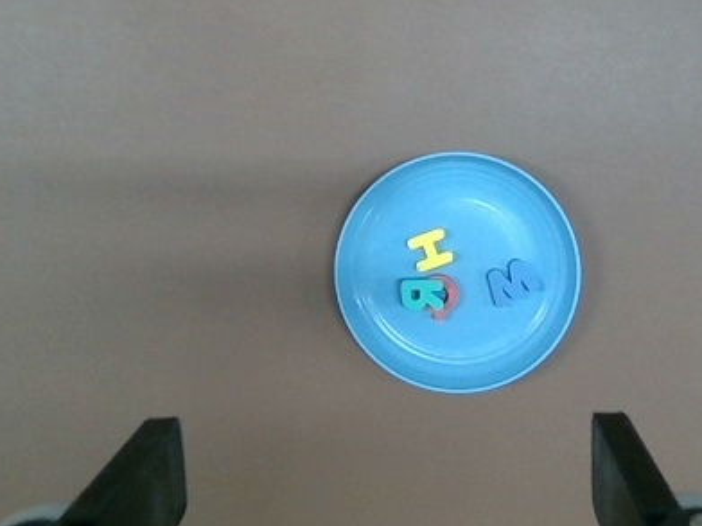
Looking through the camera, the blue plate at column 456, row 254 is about 57 centimetres away.
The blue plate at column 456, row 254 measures 20 centimetres across.
